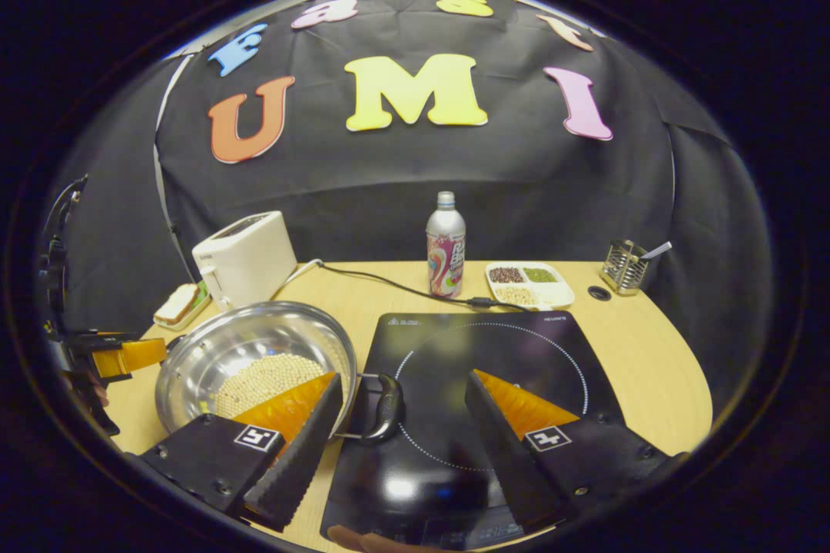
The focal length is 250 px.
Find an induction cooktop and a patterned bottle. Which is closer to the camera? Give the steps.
Induction cooktop: pixel (493, 362), depth: about 24.5 cm
Patterned bottle: pixel (446, 245), depth: about 38.1 cm
Depths: 24.5 < 38.1
Answer: induction cooktop
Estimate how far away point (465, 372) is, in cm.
23.8
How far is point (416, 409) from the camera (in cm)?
20.7
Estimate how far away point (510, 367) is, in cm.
23.4
